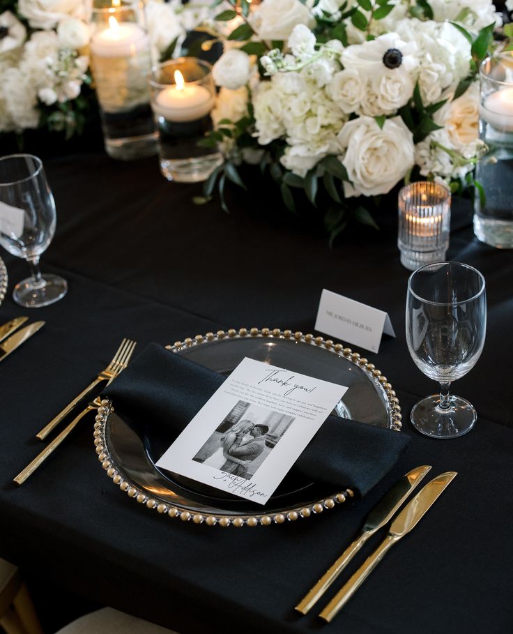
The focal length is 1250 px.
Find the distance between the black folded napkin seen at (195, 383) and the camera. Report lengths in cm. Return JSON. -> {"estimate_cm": 135.5}
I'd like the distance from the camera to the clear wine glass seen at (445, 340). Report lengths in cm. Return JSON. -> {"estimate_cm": 126.2}
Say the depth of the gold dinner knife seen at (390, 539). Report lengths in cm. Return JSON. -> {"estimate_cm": 119.9}
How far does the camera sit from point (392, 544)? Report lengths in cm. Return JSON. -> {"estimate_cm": 120.0}
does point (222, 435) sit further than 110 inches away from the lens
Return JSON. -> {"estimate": false}
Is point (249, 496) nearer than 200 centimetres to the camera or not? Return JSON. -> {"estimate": true}
